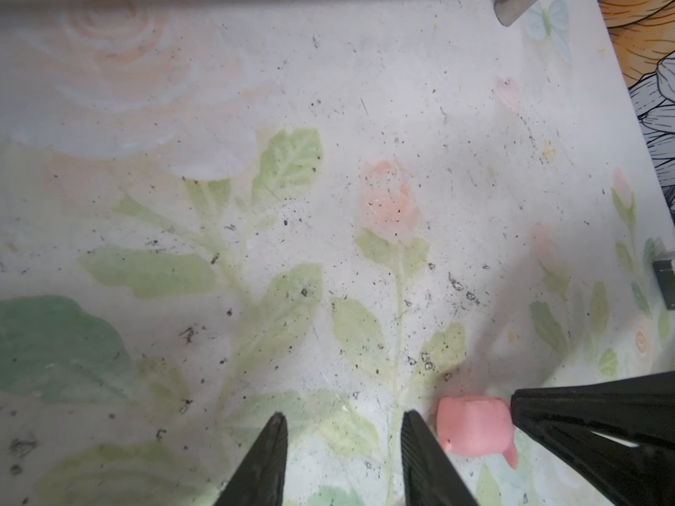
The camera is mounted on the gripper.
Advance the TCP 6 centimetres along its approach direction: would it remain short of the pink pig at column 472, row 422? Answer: nope
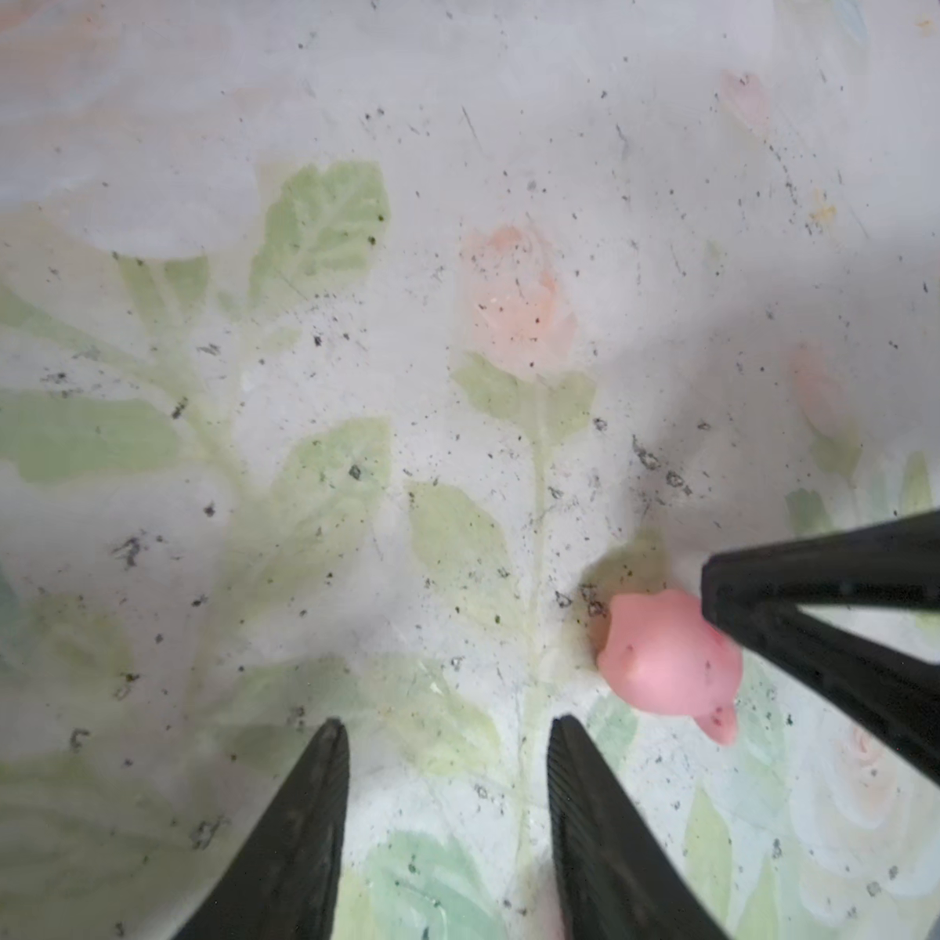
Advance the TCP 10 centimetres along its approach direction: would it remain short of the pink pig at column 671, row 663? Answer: nope
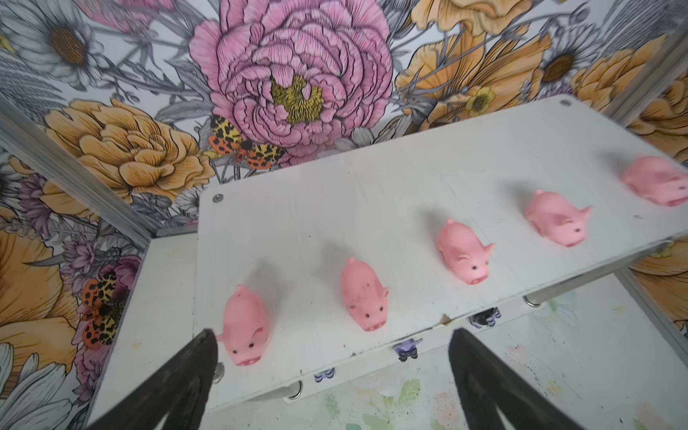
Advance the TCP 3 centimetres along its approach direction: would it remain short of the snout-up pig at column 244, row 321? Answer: yep
